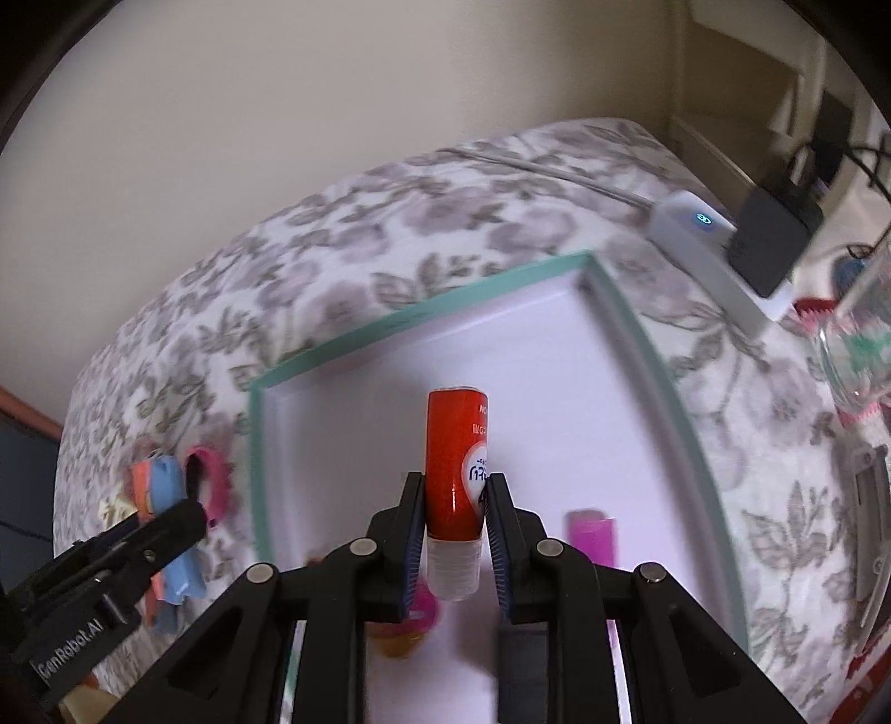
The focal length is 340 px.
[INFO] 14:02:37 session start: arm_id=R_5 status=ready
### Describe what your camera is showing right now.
A black gripper holds a small red and white tube above a shallow white container, with assorted items lying around it.

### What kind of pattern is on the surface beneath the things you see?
The surface is covered in a white cloth with a grey floral pattern.

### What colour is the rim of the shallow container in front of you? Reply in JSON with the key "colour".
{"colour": "teal"}

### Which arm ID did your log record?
The arm ID is R_5.

### Width of the red glue stick seen at column 457, row 456 please. Answer in mm.
About 18 mm

### Which one's nearer, the tray seen at column 422, row 317 or the red glue stick seen at column 457, row 456?
The red glue stick

